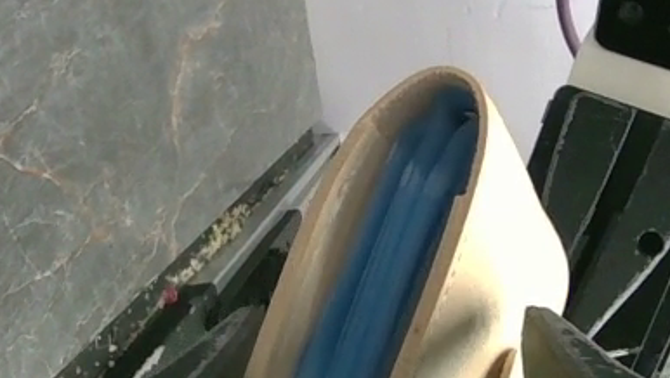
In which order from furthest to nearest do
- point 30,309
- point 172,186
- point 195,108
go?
point 195,108, point 172,186, point 30,309

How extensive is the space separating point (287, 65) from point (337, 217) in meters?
0.56

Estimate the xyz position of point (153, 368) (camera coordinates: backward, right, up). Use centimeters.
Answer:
(-39.5, -9.3, -9.4)

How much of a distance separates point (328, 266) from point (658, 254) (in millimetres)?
139

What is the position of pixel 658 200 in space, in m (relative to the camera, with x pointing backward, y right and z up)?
(-0.231, 0.103, -0.004)

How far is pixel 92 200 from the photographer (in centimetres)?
36.1

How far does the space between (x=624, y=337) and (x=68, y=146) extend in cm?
24.8

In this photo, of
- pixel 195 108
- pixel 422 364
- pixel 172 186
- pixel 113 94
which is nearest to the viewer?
pixel 422 364

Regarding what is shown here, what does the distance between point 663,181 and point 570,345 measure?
14.0cm

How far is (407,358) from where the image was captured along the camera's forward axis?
12.1 cm

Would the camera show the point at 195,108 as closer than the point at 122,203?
No

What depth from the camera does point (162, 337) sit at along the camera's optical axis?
0.42 metres

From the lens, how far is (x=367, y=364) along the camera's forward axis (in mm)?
125

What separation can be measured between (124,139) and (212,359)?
0.980ft

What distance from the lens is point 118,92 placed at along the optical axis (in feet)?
1.29

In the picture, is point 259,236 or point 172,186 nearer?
point 172,186

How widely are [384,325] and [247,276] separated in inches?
16.02

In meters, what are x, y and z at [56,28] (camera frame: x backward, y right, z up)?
(-0.346, -0.121, 0.070)

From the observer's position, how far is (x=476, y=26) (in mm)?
742

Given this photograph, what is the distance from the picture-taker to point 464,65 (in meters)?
0.76

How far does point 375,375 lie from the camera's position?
0.12m

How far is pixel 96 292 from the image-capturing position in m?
0.36

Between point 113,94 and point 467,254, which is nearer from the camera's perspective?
point 467,254
